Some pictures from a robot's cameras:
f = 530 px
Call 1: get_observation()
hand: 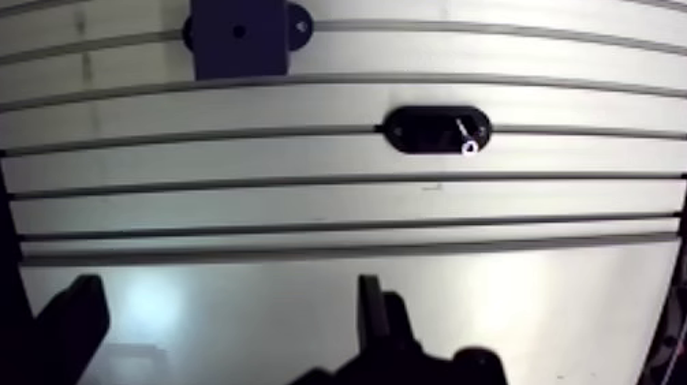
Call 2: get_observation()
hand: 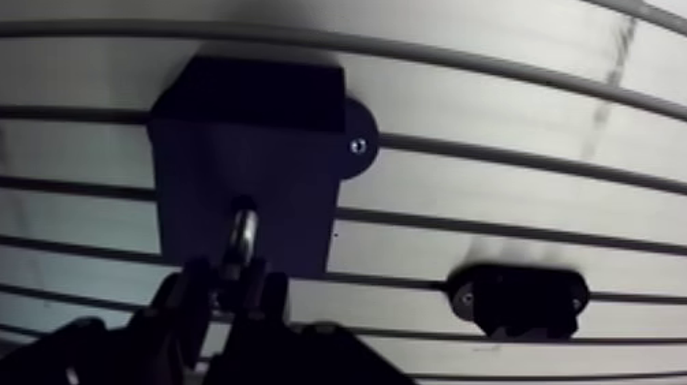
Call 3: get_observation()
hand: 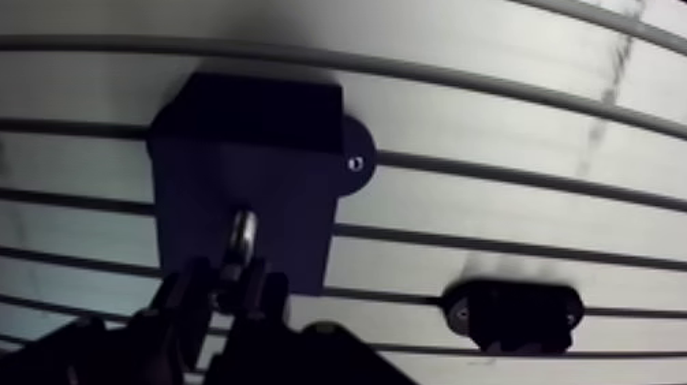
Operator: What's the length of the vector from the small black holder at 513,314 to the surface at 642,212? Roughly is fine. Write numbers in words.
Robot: Eleven centimetres.
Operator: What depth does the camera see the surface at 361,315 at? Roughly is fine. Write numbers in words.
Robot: Thirty-four centimetres.
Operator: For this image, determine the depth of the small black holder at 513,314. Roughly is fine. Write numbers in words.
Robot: Thirty-two centimetres.
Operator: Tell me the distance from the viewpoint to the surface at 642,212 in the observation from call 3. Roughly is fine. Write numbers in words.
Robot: Thirty centimetres.
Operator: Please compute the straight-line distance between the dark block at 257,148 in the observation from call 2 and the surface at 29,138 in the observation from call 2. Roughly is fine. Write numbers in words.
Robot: Seventeen centimetres.
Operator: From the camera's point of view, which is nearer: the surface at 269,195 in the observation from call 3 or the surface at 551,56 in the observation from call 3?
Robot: The surface at 269,195 in the observation from call 3.
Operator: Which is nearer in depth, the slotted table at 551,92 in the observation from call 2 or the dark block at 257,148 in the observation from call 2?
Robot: The dark block.
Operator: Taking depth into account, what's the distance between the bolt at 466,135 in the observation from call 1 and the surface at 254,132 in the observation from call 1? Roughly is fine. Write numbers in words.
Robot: Twenty centimetres.
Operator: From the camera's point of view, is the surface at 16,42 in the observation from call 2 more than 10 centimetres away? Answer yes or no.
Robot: Yes.
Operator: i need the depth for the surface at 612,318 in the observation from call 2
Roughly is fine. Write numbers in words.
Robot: Thirty-six centimetres.
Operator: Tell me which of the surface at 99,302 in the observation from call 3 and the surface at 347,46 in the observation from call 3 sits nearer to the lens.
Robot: The surface at 347,46 in the observation from call 3.
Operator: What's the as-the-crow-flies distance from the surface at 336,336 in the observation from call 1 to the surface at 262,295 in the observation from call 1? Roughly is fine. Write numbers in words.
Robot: Ten centimetres.
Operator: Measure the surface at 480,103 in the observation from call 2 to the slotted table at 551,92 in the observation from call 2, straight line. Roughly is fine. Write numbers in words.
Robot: Four centimetres.
